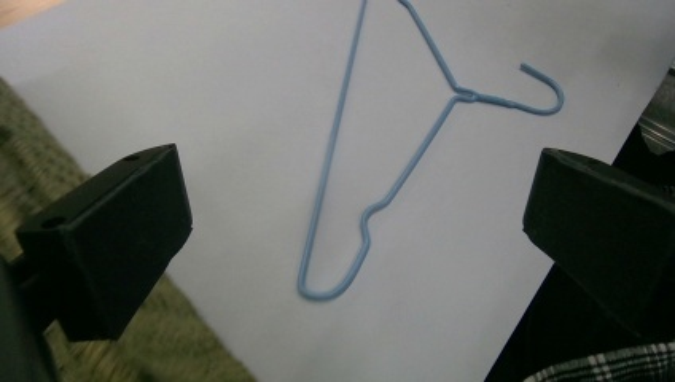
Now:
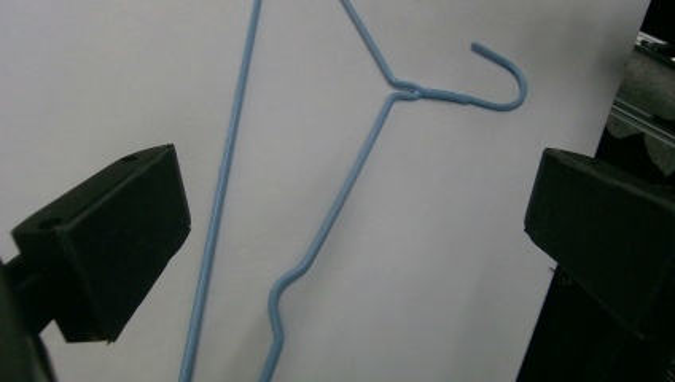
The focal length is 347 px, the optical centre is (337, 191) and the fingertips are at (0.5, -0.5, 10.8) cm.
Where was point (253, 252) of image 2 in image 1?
[352, 188]
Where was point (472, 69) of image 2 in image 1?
[519, 82]
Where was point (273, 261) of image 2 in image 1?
[364, 196]
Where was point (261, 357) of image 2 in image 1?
[354, 253]
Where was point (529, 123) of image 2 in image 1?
[564, 126]
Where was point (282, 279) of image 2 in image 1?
[371, 207]
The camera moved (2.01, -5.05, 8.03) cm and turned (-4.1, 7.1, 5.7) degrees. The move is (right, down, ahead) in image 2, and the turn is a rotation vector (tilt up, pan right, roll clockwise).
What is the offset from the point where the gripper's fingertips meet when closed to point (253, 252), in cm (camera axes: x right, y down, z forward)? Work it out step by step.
In image 1: (352, 188)
Lens distortion: small
Corrected for the turn = (352, 188) rotated by (4.1, -7.1, -5.7) degrees = (307, 164)
Parallax in y = 164 - 252 = -88 px
Pixels from centre = 164 - 191 = -27 px
Depth = (focal length * move down - pixels from centre * move ahead) / parallax = (347 * (-5.05) - (-27) * 8.03) / (-88) = (-1752.35 - (-216.81)) / (-88) = -1535.54 / (-88) = 17.4 cm
Right of the camera = (x - centre x) * depth / focal length = (253 - 337) * 17.4 / 347 = -4.2 cm
Down from the camera = (y - centre y) * depth / focal length = (252 - 191) * 17.4 / 347 = 3.1 cm
Offset = (right, down, depth) - fingertips = (-4.2, 3.1, 17.4) - (0.5, -0.5, 10.8) = (-4.7, 3.6, 6.6) cm
Between the fingers? no
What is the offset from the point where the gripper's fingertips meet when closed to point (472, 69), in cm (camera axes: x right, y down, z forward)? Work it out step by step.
In image 1: (519, 82)
Lens distortion: small
Corrected for the turn = (519, 82) rotated by (4.1, -7.1, -5.7) degrees = (459, 46)
Parallax in y = 46 - 69 = -23 px
Pixels from centre = 46 - 191 = -145 px
Depth = (focal length * move down - pixels from centre * move ahead) / parallax = (347 * (-5.05) - (-145) * 8.03) / (-23) = (-1752.35 - (-1164.35)) / (-23) = -588 / (-23) = 25.6 cm
Right of the camera = (x - centre x) * depth / focal length = (472 - 337) * 25.6 / 347 = 10.0 cm
Down from the camera = (y - centre y) * depth / focal length = (69 - 191) * 25.6 / 347 = -9.0 cm
Offset = (right, down, depth) - fingertips = (10.0, -9.0, 25.6) - (0.5, -0.5, 10.8) = (9.5, -8.5, 14.8) cm
Between the fingers? no
